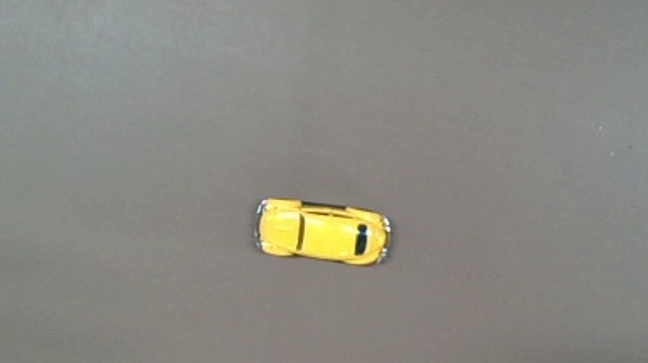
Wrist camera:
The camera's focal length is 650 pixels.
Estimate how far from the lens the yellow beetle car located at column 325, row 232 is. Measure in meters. 0.526 m.
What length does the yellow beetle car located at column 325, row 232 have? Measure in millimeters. 112 mm.
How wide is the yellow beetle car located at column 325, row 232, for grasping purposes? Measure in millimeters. 45 mm.
